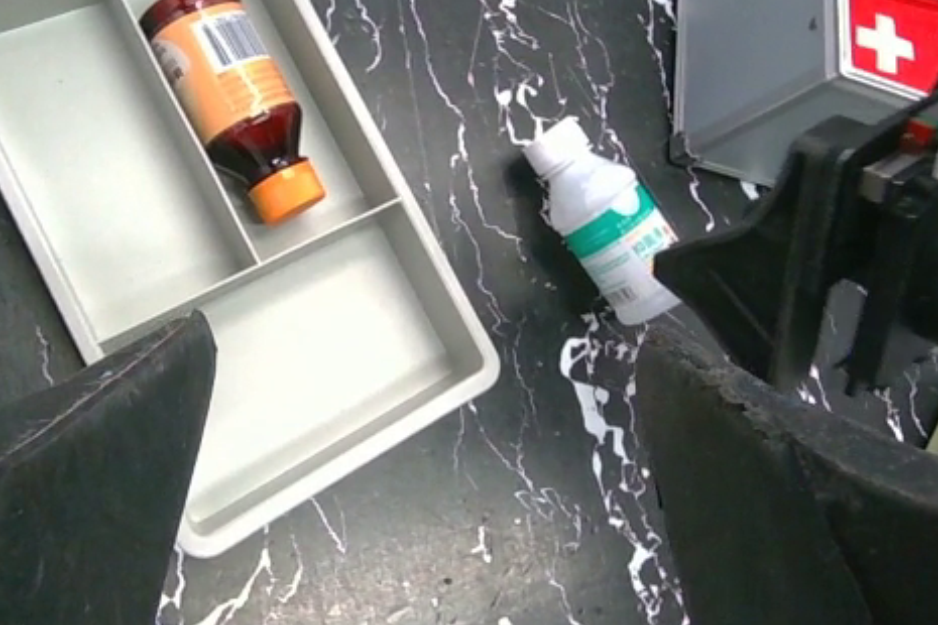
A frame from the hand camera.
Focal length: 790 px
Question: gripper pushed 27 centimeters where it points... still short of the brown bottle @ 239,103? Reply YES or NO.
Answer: NO

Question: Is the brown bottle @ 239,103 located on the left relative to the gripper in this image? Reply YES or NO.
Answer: YES

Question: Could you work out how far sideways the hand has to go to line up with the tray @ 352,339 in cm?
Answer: left: 3.3

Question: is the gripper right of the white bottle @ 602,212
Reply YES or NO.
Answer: NO

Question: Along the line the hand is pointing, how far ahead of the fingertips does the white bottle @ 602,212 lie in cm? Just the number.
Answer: 16.0

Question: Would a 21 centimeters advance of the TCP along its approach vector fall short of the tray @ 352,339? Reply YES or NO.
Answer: NO

